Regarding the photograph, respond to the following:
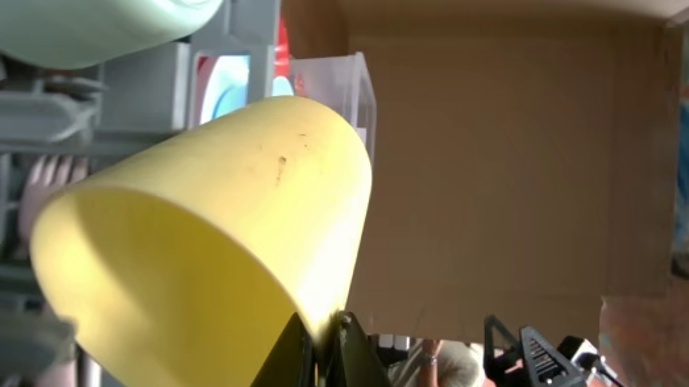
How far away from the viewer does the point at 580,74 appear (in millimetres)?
1011

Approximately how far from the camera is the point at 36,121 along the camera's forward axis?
3.52 inches

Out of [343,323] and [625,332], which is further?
[625,332]

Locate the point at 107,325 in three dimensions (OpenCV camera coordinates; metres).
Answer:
(-0.070, 0.039, 0.122)

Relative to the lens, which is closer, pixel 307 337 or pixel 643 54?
pixel 307 337

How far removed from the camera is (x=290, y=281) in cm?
8.4

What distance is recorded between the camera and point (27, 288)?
0.151 m

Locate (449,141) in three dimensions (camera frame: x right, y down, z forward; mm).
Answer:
(260, -130, 1071)

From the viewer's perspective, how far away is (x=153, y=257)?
136 millimetres

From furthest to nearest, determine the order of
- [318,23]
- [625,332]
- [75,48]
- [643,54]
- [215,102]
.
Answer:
[625,332] > [643,54] > [318,23] > [215,102] > [75,48]

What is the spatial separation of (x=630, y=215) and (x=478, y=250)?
348 millimetres

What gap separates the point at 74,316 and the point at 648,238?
1185mm

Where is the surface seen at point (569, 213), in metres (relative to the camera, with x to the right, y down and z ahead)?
(0.532, 0.048, 1.033)

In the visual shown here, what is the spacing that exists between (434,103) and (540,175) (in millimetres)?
308

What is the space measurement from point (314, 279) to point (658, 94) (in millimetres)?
1175

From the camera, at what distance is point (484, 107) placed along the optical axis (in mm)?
1052

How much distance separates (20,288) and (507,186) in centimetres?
103.9

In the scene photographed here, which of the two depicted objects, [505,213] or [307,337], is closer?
[307,337]

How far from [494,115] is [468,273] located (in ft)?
1.292

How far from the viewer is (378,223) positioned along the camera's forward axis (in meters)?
1.116

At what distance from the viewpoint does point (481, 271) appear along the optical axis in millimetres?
1074

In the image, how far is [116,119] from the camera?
0.198 meters

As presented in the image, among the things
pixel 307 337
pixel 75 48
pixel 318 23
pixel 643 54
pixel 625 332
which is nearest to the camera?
pixel 307 337
